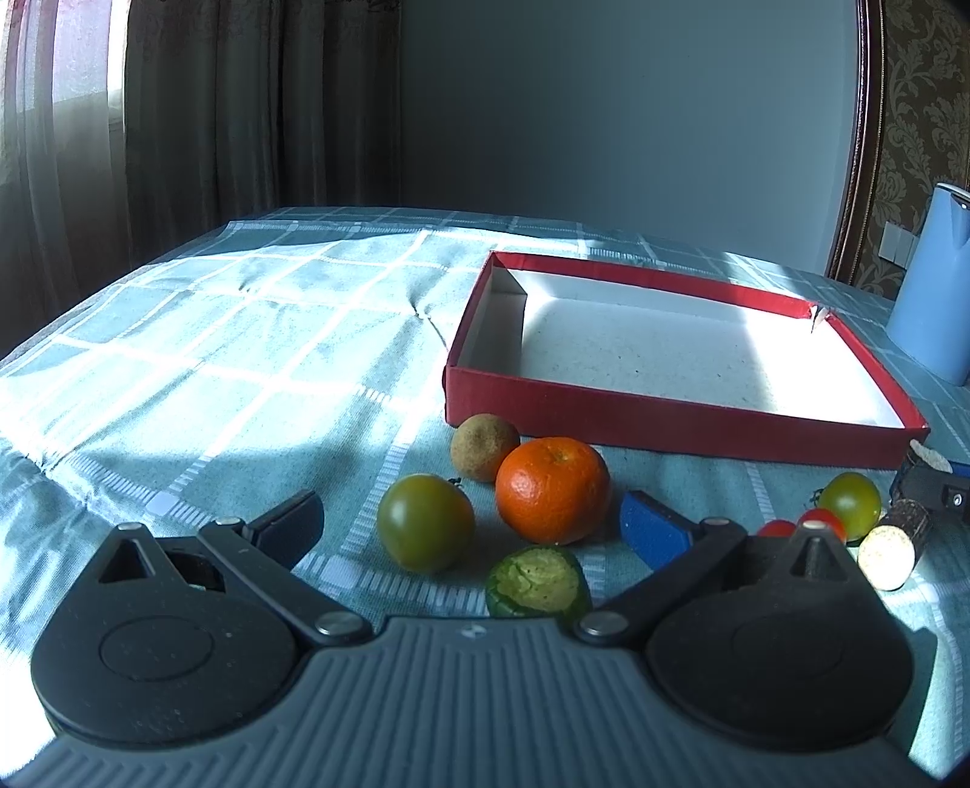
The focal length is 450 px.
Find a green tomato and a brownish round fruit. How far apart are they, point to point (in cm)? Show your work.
Green tomato: pixel (425, 518), depth ≈ 14.1 cm
Brownish round fruit: pixel (486, 439), depth ≈ 18.2 cm
Offset in the image plane ≈ 3.0 cm
Depth offset = 18.2 − 14.1 = 4.1 cm
Straight-line distance = √(offset in the image plane² + depth offset²) = √(3.0² + 4.1²) = 5.1 cm
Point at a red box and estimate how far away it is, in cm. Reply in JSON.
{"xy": [604, 354], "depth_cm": 28.6}
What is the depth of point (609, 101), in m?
0.945
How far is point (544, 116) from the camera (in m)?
1.029
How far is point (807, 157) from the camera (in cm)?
77.4
